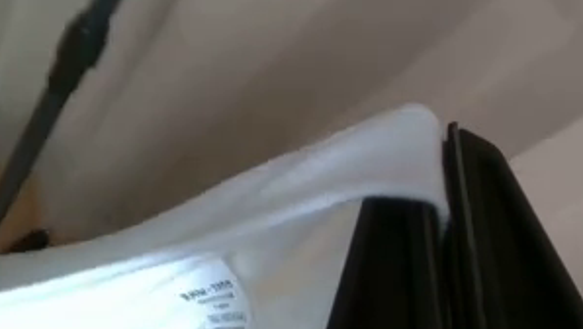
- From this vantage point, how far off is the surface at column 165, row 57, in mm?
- 898 mm.
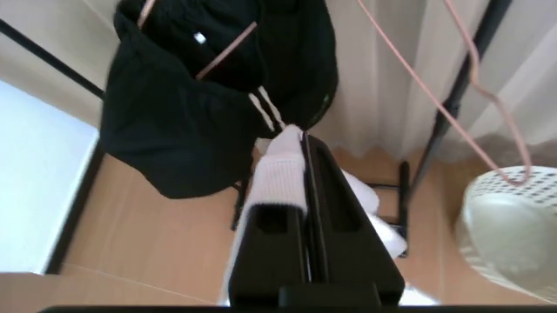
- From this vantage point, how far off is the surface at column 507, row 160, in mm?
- 1152 mm.
